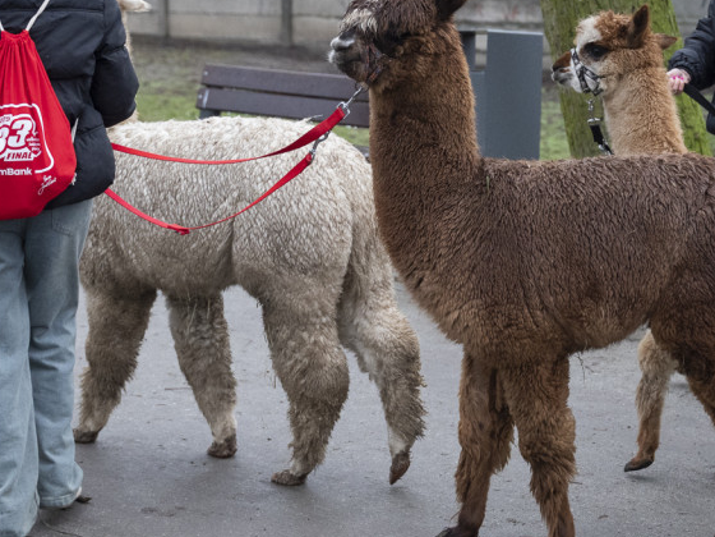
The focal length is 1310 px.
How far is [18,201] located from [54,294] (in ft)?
1.48

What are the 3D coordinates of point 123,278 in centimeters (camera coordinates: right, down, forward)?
(-86, 3, 478)

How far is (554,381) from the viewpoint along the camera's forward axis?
3.97 meters

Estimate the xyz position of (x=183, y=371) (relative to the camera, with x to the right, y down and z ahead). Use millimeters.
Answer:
(-673, 397, 5059)

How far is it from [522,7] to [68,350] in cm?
1390

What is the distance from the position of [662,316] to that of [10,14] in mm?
2154

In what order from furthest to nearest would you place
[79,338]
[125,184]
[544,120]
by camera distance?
1. [544,120]
2. [79,338]
3. [125,184]

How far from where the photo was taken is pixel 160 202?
466cm

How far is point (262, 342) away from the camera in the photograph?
663 centimetres

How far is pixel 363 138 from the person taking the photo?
10554 mm

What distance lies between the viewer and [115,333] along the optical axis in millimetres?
4924

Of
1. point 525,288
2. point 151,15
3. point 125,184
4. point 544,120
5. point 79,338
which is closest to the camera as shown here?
point 525,288

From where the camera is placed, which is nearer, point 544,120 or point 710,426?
point 710,426

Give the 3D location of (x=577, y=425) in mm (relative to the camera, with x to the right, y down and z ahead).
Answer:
(928, 658, 5538)

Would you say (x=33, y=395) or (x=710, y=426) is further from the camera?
(x=710, y=426)

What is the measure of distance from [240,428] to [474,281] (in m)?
1.83

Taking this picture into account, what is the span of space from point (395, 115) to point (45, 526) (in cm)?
180

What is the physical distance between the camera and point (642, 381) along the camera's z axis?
191 inches

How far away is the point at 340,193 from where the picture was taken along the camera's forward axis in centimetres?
458

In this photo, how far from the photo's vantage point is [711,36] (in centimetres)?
533

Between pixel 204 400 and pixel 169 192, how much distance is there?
2.90 feet

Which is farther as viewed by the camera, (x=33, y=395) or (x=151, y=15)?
(x=151, y=15)

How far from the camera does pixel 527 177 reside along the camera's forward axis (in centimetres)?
402
